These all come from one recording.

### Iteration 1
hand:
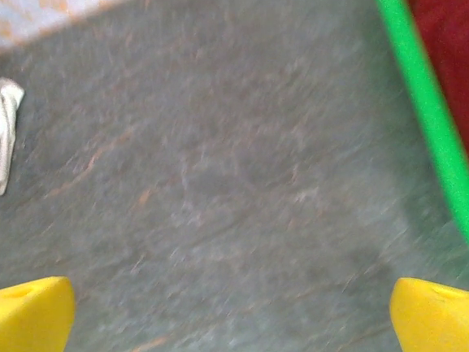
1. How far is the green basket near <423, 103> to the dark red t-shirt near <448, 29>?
87 millimeters
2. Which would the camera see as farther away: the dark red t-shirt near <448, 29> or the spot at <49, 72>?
The spot at <49, 72>

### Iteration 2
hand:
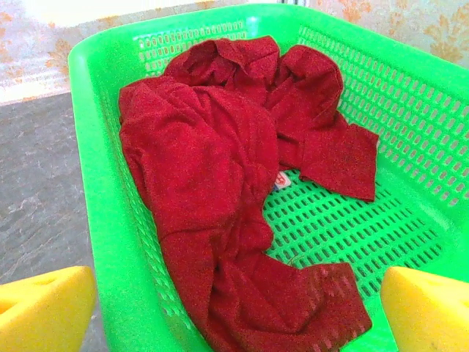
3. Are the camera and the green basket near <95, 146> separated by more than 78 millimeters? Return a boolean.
True
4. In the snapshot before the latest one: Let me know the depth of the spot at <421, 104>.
226 millimeters
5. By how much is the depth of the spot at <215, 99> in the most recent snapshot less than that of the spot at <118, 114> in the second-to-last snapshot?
196 millimeters
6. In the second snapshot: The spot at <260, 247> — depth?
197 millimeters
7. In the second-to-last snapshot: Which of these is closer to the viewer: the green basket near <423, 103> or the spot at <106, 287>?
The green basket near <423, 103>
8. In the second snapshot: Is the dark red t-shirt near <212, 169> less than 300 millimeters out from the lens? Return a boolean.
True
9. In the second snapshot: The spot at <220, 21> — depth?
322 millimeters
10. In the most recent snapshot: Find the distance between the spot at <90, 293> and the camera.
91 millimeters
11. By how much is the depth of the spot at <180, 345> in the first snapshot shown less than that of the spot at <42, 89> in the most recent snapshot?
71 millimeters
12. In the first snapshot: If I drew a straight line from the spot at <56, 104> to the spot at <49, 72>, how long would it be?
73 millimeters
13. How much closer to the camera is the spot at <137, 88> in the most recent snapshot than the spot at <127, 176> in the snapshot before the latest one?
175 millimeters
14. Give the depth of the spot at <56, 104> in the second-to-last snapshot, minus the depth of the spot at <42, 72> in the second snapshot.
115 millimeters
